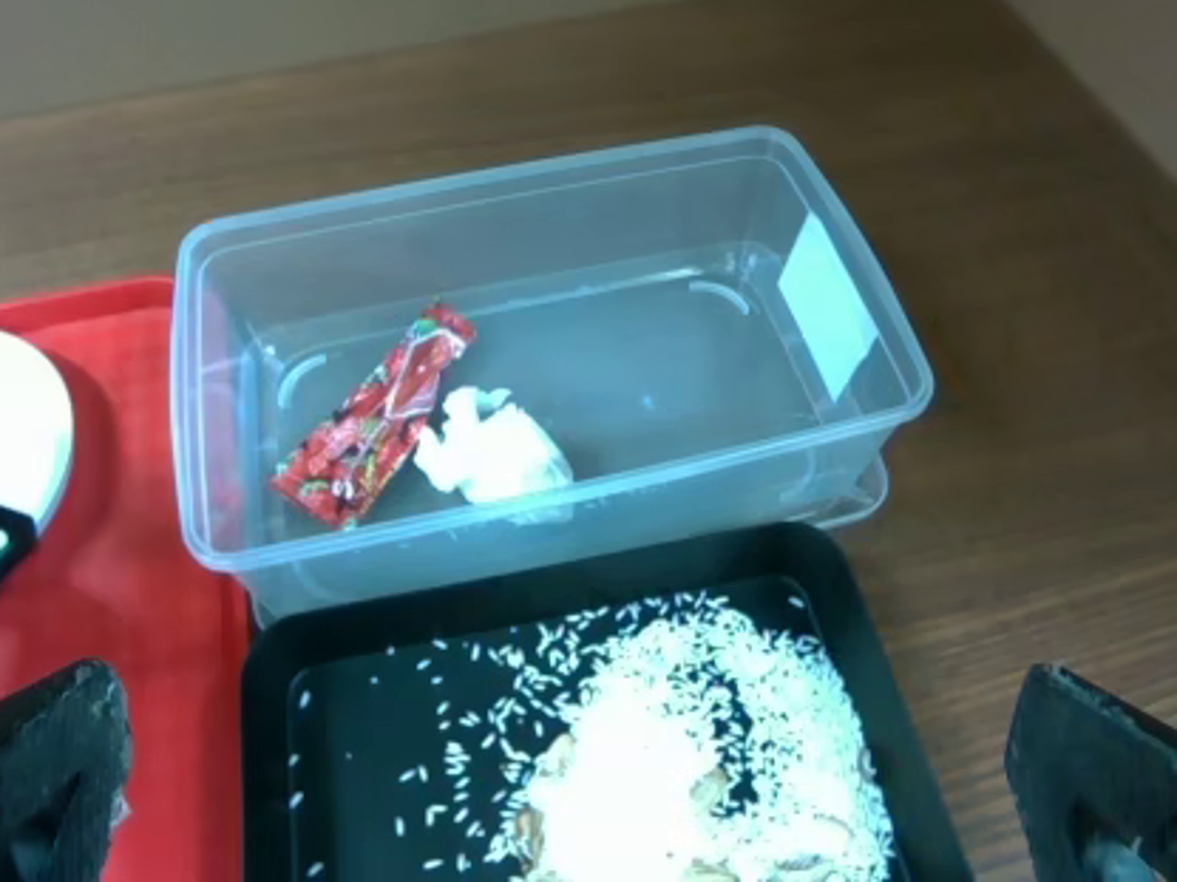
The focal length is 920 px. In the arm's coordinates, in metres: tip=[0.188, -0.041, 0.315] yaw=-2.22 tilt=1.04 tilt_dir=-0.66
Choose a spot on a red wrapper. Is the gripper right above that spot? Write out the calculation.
Red wrapper: pixel (338, 469)
Spot straight below the gripper: below the image
Error right in the image: about -0.110 m
Error up in the image: about 0.196 m
Image right, in the arm's axes = (cos(yaw), sin(yaw)) = (cos(-2.22), sin(-2.22)) = (-0.605, -0.797)
Image up, in the arm's axes = (-sin(yaw), cos(yaw)) = (0.797, -0.605)
Move = error right * image right + error up * image up = -0.110 * (-0.605, -0.797) + 0.196 * (0.797, -0.605) = (0.223, -0.031) m
Goal = tip + move = (0.188, -0.041) + (0.223, -0.031) = (0.411, -0.072) m
Length of the move = sqrt(0.223^2 + (-0.031)^2) = 0.225 m
Lined up (within 0.02 m)? 0.225 >= 0.02, so no
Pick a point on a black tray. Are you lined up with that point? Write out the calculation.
Black tray: pixel (358, 735)
Spot straight below the gripper: below the image
Error right in the image: about -0.086 m
Error up in the image: about 0.073 m
Image right, in the arm's axes = (cos(yaw), sin(yaw)) = (cos(-2.22), sin(-2.22)) = (-0.605, -0.797)
Image up, in the arm's axes = (-sin(yaw), cos(yaw)) = (0.797, -0.605)
Move = error right * image right + error up * image up = -0.086 * (-0.605, -0.797) + 0.073 * (0.797, -0.605) = (0.110, 0.024) m
Goal = tip + move = (0.188, -0.041) + (0.110, 0.024) = (0.298, -0.017) m
Length of the move = sqrt(0.110^2 + 0.024^2) = 0.113 m
Lined up (within 0.02 m)? 0.113 >= 0.02, so no
